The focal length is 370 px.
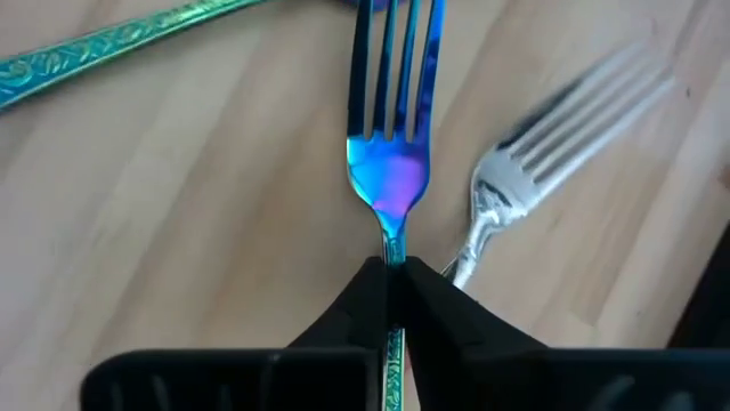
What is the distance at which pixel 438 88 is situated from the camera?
11.4 cm

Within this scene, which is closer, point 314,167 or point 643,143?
point 314,167

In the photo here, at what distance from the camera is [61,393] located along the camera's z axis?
0.309 ft

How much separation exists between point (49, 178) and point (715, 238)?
235 millimetres

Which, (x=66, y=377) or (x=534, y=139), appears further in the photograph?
(x=534, y=139)

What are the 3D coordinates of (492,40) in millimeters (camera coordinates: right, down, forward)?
(41, -53, 118)

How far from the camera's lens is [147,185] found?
9.5cm

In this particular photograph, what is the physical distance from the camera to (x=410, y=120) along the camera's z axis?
4.31 inches

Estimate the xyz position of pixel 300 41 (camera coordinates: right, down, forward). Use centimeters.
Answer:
(-1.7, -4.6, 10.2)

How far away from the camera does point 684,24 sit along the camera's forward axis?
0.455 ft

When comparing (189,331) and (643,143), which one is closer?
(189,331)

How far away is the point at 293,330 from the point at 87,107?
79 mm

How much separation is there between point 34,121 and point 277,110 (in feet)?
0.187

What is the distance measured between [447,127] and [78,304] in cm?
11.3

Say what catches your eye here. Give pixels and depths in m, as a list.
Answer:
- silver fork (491, 217): 0.122 m
- blue iridescent fork (390, 171): 0.106 m
- teal-handled fork (115, 47): 0.088 m

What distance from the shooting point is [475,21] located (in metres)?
0.115

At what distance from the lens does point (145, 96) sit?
0.305 feet

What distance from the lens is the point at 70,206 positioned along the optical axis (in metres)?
0.091
